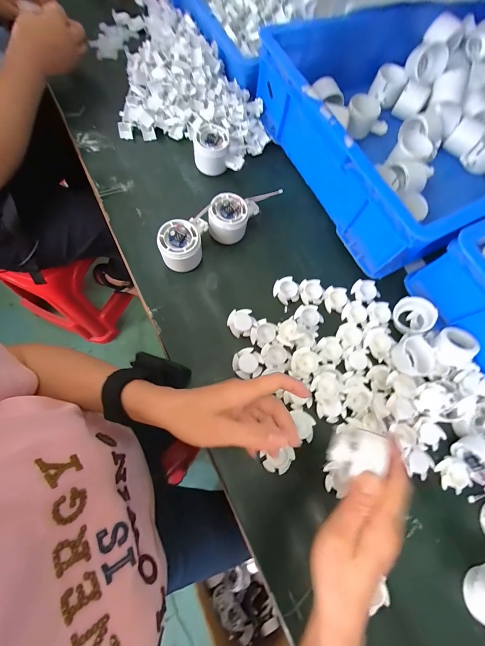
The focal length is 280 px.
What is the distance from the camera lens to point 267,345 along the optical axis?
1.271 ft

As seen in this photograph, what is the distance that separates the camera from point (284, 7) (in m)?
0.52

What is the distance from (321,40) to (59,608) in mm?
747

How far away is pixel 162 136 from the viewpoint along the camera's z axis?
1.619 feet

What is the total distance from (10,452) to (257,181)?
19.18 inches

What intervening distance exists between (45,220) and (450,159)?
2.839 ft

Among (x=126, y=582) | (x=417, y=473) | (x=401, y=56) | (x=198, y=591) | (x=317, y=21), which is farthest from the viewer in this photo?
(x=198, y=591)

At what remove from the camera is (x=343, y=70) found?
1.788 feet

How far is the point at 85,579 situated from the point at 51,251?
0.64 metres

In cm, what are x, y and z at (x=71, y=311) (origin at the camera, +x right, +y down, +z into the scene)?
(-53.3, -3.6, 86.2)

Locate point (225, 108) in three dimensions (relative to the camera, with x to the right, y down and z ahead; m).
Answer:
(-0.030, -0.376, 0.487)

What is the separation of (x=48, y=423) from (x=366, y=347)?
0.38m

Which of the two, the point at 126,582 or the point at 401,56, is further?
the point at 401,56

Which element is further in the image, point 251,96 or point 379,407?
point 251,96

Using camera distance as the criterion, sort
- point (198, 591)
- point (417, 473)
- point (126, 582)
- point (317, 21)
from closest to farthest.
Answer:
point (126, 582)
point (417, 473)
point (317, 21)
point (198, 591)

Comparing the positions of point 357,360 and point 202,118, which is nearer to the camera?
point 357,360

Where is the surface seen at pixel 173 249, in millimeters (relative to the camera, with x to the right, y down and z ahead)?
(-93, -99, 372)

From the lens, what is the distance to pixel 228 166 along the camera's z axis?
1.538 feet

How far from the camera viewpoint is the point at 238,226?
403 millimetres

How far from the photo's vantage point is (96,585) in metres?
0.19

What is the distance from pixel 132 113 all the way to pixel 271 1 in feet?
1.10

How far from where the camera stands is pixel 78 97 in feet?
1.78

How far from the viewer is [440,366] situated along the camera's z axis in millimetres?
390
